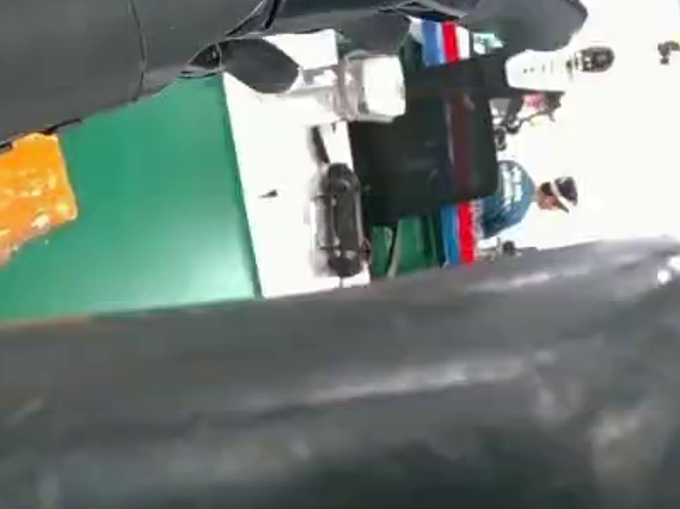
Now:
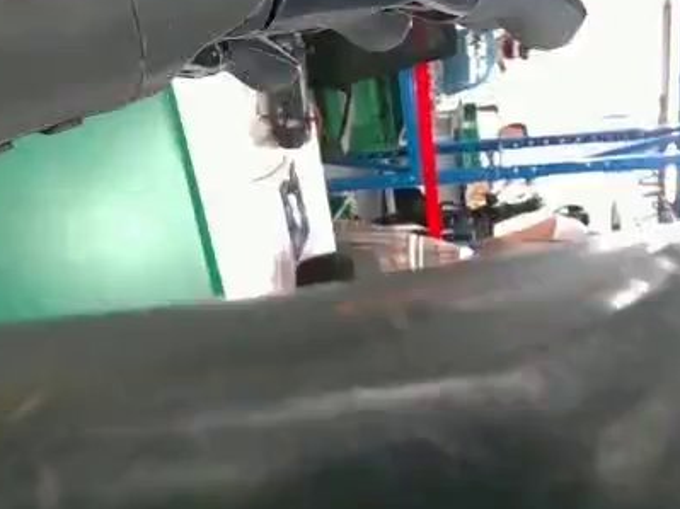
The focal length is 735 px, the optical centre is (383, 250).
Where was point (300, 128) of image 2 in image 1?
[355, 259]
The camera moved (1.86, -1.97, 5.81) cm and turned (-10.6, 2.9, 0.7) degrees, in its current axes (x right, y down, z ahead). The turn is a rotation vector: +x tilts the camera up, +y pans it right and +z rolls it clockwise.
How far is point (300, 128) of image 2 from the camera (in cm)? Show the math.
Match in image 1: (355, 259)
Lens distortion: small
Without the rotation = (355, 259) rotated by (10.6, -2.9, -0.7) degrees = (316, 122)
Shift in x = 316 - 300 = 16 px
Pixels from centre = 316 - 383 = -67 px
Depth = (focal length * move right - pixels from centre * move ahead) / shift = (735 * 1.86 - (-67) * 5.81) / 16 = (1367.1 - (-389.27)) / 16 = 1756.37 / 16 = 109.8 cm
